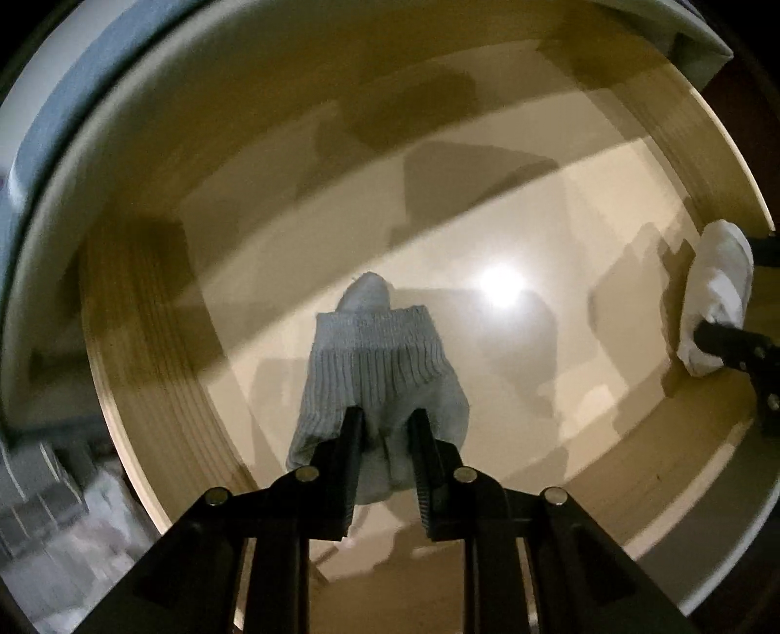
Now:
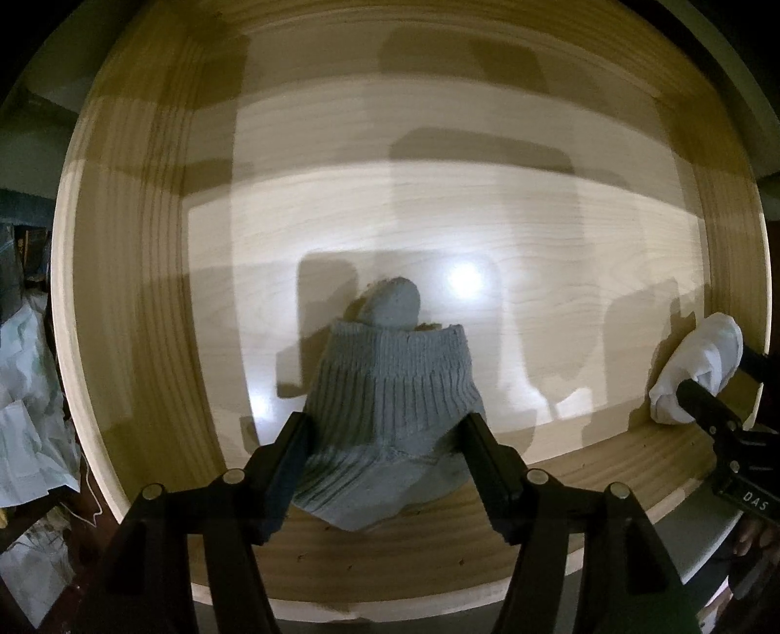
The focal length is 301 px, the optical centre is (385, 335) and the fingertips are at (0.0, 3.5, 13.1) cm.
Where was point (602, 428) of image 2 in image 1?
[635, 411]
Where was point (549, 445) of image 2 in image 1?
[586, 452]
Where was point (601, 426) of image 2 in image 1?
[633, 411]
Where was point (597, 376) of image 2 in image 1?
[607, 369]
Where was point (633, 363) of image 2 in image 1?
[645, 332]
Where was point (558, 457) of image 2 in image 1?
[598, 459]
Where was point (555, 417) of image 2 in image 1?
[578, 428]
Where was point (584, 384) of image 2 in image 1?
[596, 383]
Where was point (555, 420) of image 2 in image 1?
[580, 430]
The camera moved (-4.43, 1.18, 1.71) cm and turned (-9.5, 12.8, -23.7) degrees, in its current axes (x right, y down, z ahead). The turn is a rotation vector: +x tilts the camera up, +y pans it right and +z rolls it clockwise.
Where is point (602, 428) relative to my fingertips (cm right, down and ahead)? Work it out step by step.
Match in image 1: (635, 411)
Lens distortion: noticeable, but triangulation still works here
Without the rotation = (635, 411) rotated by (9.5, -12.8, 23.7) degrees = (500, 420)
Shift in x = 500 − 602 = -102 px
Pixels from centre = 500 − 385 = 115 px
Depth = (focal length × move right − pixels from centre × move ahead) / shift = (301 × (-4.43) − 115 × 1.71) / (-102) = (-1333.43 − 196.65) / (-102) = -1530.08 / (-102) = 15.0 cm
Right of the camera ≈ 14.1 cm
Down from the camera ≈ 6.0 cm
Offset = (right, down, depth) − fingertips = (14.1, 6.0, 15.0) − (0.0, 3.5, 13.1) = (14.1, 2.5, 1.9) cm
Is that point where the fingertips would close? no
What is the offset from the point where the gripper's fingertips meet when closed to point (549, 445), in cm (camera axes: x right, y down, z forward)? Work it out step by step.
Match in image 1: (586, 452)
Lens distortion: noticeable, but triangulation still works here
Without the rotation = (586, 452) rotated by (9.5, -12.8, 23.7) degrees = (450, 438)
Shift in x = 450 − 549 = -99 px
Pixels from centre = 450 − 385 = 65 px
Depth = (focal length × move right − pixels from centre × move ahead) / shift = (301 × (-4.43) − 65 × 1.71) / (-99) = (-1333.43 − 111.15) / (-99) = -1444.58 / (-99) = 14.6 cm
Right of the camera ≈ 9.5 cm
Down from the camera ≈ 6.3 cm
Offset = (right, down, depth) − fingertips = (9.5, 6.3, 14.6) − (0.0, 3.5, 13.1) = (9.5, 2.8, 1.5) cm
Is that point where the fingertips would close? no
